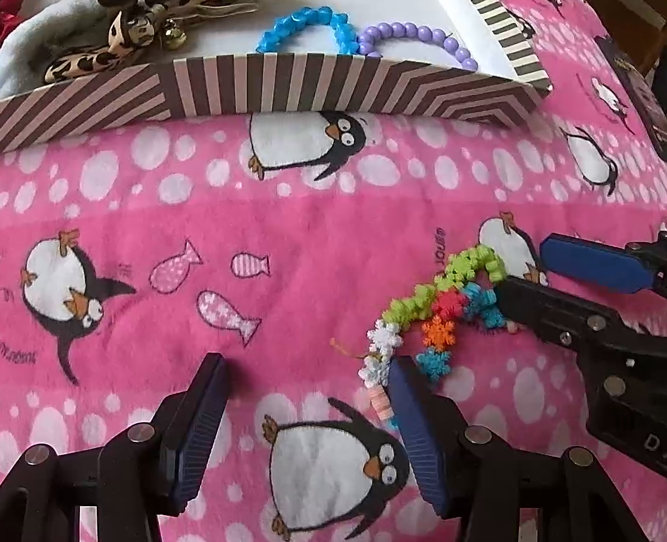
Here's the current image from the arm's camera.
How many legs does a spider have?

A spider has eight legs.

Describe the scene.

Black gripper jaws reach over a bright pink cloth printed with cartoon animals, fish and pale spots. One gripper is at a colorful beaded string lying on the cloth. Behind it is a striped open box holding beaded bracelets and other small items.

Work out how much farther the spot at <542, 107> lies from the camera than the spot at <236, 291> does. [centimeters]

Approximately 7.0 cm.

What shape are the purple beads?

Round

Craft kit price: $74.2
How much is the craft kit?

$74.2

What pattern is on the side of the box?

It has dark and light pinkish stripes.

